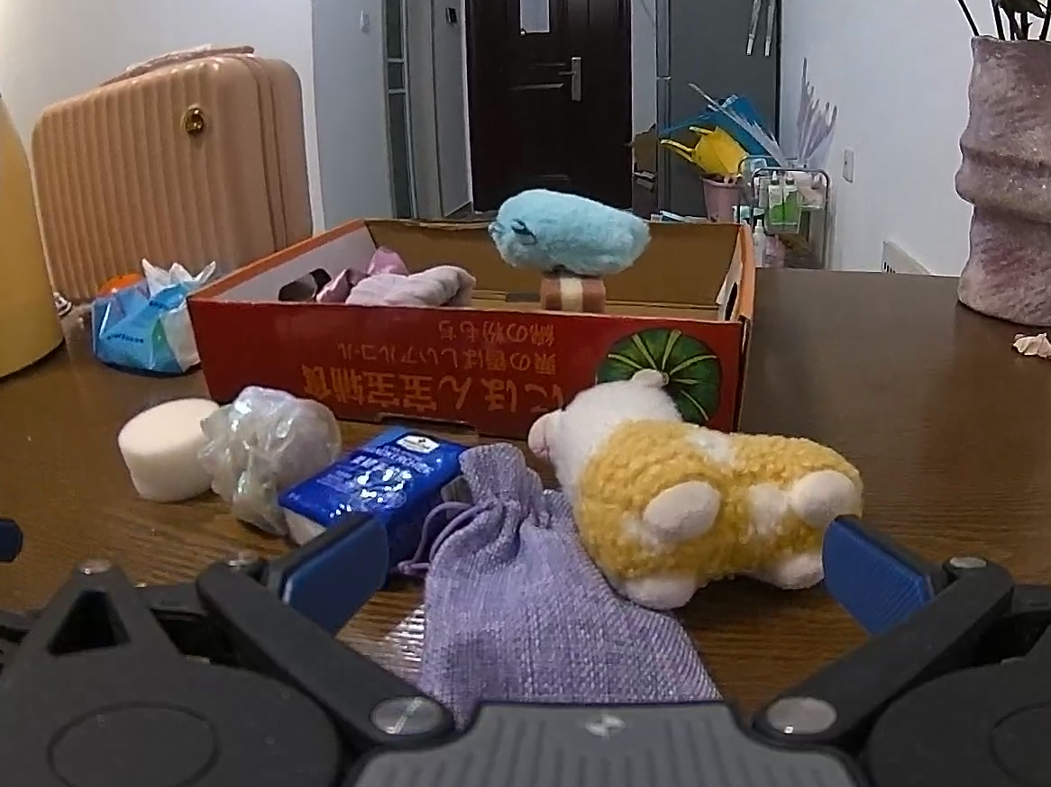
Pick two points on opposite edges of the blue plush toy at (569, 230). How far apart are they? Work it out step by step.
True size ≈ 4.4 cm
Edges: (562, 273), (576, 195)
Size in the image = √((576 − 562)² + (273 − 195)²) = 79 px
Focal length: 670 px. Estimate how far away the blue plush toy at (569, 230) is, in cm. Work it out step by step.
Distance from the camera = focal length × true size / size in the image = 670 × 4.4 / 79 = 37.3 cm
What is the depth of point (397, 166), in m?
3.621
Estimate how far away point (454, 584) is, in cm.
19.1
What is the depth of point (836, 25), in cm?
177.4
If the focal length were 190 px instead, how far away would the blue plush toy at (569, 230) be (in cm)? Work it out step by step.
Distance from the camera = focal length × true size / size in the image = 190 × 4.4 / 79 = 10.6 cm
